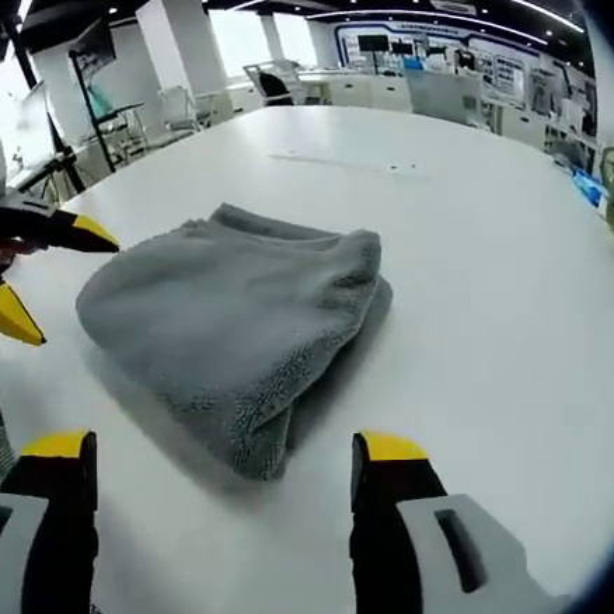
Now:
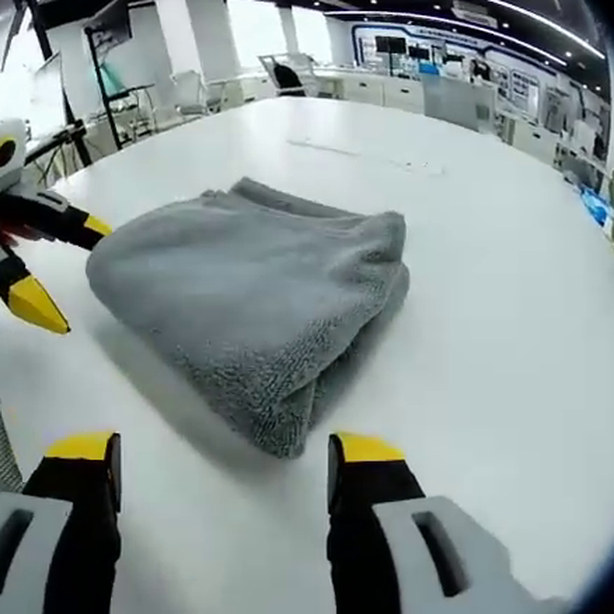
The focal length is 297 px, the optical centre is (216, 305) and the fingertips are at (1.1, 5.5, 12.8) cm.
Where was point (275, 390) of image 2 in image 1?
[246, 422]
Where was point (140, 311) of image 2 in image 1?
[127, 348]
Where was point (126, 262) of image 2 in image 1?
[113, 300]
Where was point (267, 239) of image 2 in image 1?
[245, 268]
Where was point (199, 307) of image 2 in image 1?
[181, 342]
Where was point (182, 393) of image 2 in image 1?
[169, 423]
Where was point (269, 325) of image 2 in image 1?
[245, 358]
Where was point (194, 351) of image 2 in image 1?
[170, 389]
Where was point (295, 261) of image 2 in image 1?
[272, 289]
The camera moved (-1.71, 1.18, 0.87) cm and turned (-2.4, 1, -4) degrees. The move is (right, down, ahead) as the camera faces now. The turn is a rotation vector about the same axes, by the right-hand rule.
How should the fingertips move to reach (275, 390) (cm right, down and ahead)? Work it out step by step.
Same point in image 1: (246, 422)
Lens distortion: small
Corrected for the turn = (246, 422) rotated by (2.4, -1, 4) degrees = (233, 409)
Shift in x = 233 - 275 = -42 px
Pixels from centre = 233 - 216 = 17 px
Depth = (focal length * move right - pixels from centre * move ahead) / shift = (297 * (-1.71) - 17 * 0.87) / (-42) = (-507.87 - 14.79) / (-42) = -522.66 / (-42) = 12.4 cm
Right of the camera ≈ 2.6 cm
Down from the camera ≈ 3.7 cm
From the fingertips = (right, down, depth) - fingertips = (2.6, 3.7, 12.4) - (1.1, 5.5, 12.8) = (1.5, -1.8, -0.4) cm
Would closing now pinch that exact spot? maybe
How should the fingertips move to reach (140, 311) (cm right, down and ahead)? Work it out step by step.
Same point in image 1: (127, 348)
Lens distortion: too large to triangulate
Depth ≈ 17.0 cm
Right of the camera ≈ -4.5 cm
Down from the camera ≈ 0.4 cm
From the fingertips = (right, down, depth) - fingertips = (-4.5, 0.4, 17.0) - (1.1, 5.5, 12.8) = (-5.6, -5.1, 4.2) cm
Would closing now pinch that exact spot? no
